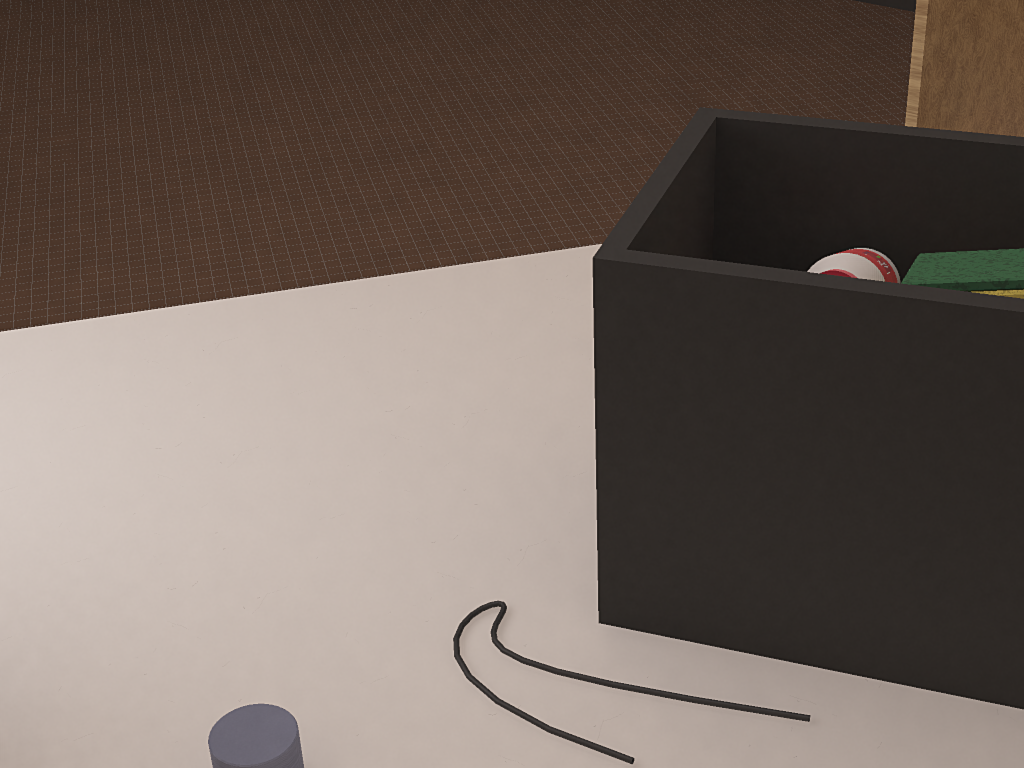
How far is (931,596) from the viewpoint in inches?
30.26

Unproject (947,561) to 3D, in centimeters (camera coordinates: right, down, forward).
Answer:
(20.9, 8.5, 75.5)

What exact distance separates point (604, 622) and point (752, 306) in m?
0.217

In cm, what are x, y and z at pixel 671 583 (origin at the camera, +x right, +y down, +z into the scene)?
(8.3, 10.4, 82.2)

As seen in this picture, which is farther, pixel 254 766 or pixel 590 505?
pixel 590 505

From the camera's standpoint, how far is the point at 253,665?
0.835 meters

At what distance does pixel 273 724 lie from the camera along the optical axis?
29.33 inches

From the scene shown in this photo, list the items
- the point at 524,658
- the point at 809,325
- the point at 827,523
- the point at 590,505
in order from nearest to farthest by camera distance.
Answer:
the point at 809,325
the point at 827,523
the point at 524,658
the point at 590,505

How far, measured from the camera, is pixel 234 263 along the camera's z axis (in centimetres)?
272.9

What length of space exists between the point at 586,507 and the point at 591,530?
0.023 meters

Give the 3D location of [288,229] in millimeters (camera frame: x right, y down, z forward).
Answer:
(-402, -278, 2839)

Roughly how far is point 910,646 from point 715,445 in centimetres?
14.3

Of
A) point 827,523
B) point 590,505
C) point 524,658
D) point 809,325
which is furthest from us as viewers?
point 590,505

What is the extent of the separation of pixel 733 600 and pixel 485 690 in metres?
0.136

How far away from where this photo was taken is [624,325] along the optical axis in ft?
2.470

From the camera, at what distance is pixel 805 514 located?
771 mm

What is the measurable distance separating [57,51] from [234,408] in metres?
2.945

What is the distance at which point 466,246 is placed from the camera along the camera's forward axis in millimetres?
2749

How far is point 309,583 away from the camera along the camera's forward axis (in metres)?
0.894

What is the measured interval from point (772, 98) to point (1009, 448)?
2.675m

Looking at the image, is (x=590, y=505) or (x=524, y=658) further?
(x=590, y=505)

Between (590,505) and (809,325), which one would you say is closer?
(809,325)

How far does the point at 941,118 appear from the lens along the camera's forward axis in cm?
104.4
